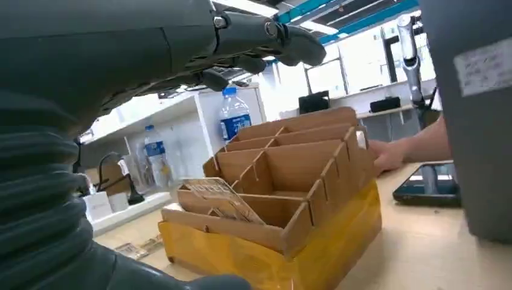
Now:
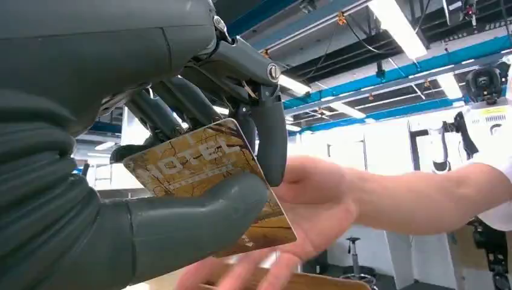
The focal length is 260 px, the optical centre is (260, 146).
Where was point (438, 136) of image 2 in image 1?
[407, 33]
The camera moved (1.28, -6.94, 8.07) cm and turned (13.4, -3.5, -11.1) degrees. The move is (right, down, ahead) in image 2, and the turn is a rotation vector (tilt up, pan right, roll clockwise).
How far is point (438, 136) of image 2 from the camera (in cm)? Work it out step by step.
Same point in image 1: (407, 33)
Lens distortion: small
With the camera's turn undone = (407, 33) rotated by (-13.4, 3.5, 11.1) degrees = (432, 127)
Parallax in y = 127 - 136 = -9 px, too small to triangulate
Depth ≈ 160.5 cm
